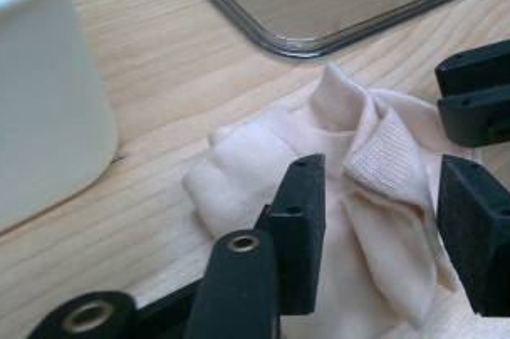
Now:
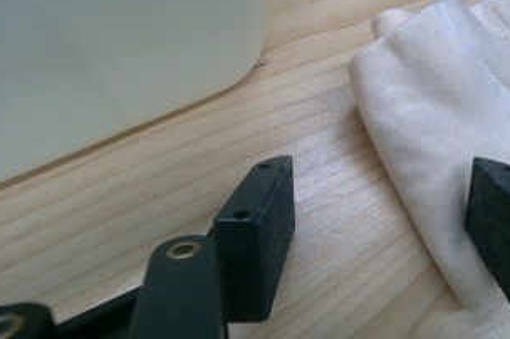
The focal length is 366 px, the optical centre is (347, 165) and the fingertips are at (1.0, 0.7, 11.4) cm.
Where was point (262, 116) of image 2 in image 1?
[121, 213]
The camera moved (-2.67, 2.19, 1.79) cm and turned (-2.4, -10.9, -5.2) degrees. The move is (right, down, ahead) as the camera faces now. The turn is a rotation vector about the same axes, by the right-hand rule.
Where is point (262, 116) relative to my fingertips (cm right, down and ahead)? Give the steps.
In image 1: (121, 213)
Lens distortion: small
Corrected for the turn = (121, 213) rotated by (2.4, 10.9, 5.2) degrees = (206, 178)
Shift in y = 178 − 116 = 62 px
Pixels from centre = 178 − 165 = 13 px
Depth = (focal length × move down − pixels from centre × move ahead) / shift = (366 × 2.19 − 13 × 1.79) / 62 = (801.54 − 23.27) / 62 = 778.27 / 62 = 12.6 cm
Right of the camera = (x − centre x) × depth / focal length = (262 − 347) × 12.6 / 366 = -2.9 cm
Down from the camera = (y − centre y) × depth / focal length = (116 − 165) × 12.6 / 366 = -1.7 cm
From the fingertips = (right, down, depth) − fingertips = (-2.9, -1.7, 12.6) − (1.0, 0.7, 11.4) = (-3.9, -2.4, 1.2) cm
Is that point where the fingertips would close? no
